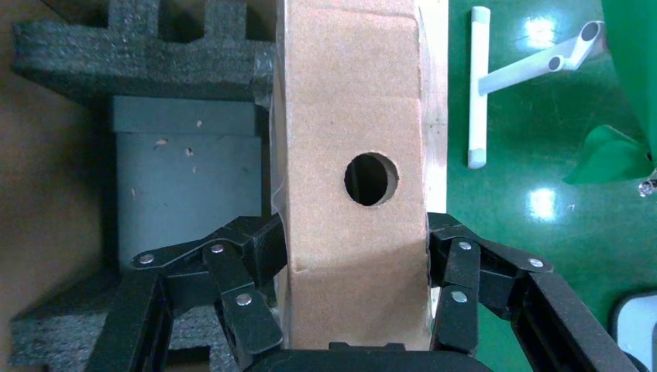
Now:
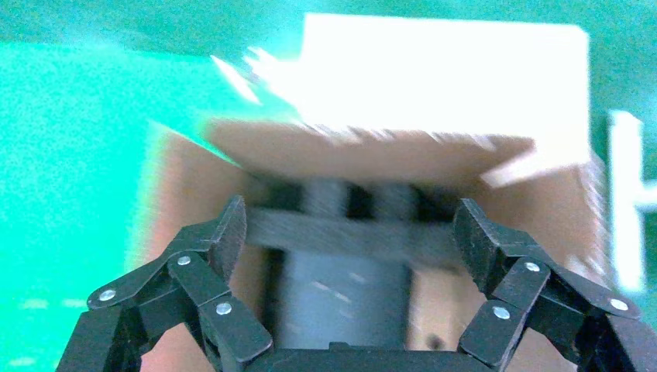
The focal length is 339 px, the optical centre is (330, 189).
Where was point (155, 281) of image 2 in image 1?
on the gripper
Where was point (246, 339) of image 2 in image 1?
on the gripper
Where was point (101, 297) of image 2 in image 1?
on the gripper
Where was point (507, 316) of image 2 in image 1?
on the gripper
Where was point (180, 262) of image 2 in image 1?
on the gripper
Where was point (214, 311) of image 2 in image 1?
on the gripper
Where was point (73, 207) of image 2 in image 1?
out of view
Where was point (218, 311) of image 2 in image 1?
on the gripper
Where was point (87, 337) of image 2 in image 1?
on the gripper
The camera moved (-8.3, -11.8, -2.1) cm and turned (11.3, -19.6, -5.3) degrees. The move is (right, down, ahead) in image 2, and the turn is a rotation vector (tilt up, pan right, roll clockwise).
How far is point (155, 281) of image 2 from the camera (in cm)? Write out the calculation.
Same point in image 1: it moves with the camera, so can't triangulate
Depth: about 9.8 cm
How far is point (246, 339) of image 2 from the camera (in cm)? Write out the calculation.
Same point in image 1: it moves with the camera, so can't triangulate
Depth: about 7.4 cm
